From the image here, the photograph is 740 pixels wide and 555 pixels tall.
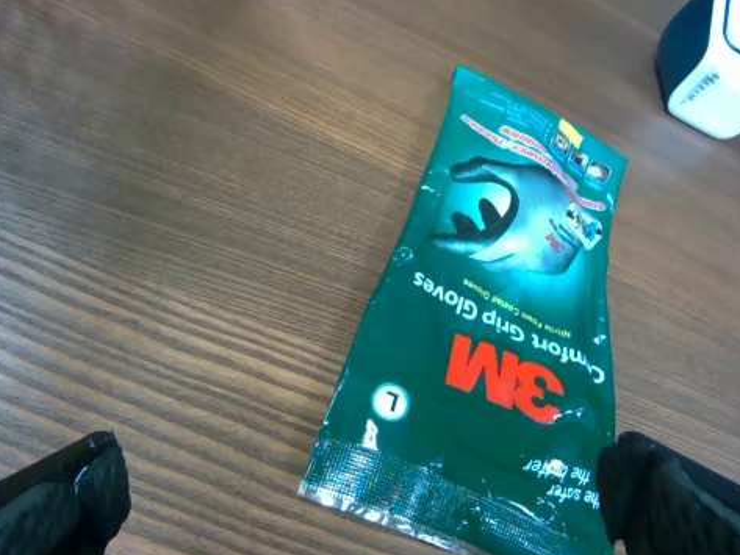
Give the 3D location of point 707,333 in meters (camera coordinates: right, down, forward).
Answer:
(0.230, 0.038, 0.342)

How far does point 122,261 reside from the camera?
0.213 meters

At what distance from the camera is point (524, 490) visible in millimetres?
216

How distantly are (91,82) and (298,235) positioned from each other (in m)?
0.127

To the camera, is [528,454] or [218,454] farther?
[528,454]

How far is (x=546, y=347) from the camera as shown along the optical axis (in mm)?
256

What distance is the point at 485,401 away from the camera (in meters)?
0.229

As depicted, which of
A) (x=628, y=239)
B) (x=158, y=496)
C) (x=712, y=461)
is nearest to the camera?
(x=158, y=496)

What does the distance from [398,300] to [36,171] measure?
0.169 meters

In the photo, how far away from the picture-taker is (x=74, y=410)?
0.181 metres

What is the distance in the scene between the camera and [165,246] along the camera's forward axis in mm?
224

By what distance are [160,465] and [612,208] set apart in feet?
1.011

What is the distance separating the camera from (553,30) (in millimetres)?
468

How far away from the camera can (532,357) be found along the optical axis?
0.250 m

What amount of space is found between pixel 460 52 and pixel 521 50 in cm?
7.2

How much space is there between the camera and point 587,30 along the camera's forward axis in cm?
49.6

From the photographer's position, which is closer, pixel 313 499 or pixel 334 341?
pixel 313 499

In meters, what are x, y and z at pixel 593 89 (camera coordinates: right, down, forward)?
(0.197, -0.165, 0.444)

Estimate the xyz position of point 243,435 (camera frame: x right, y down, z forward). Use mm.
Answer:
(-50, 62, 199)

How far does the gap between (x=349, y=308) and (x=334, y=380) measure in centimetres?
3.7

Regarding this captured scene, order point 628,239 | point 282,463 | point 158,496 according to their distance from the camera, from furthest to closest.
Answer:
point 628,239 → point 282,463 → point 158,496

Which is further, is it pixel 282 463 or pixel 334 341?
pixel 334 341

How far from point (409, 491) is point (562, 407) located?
0.289ft
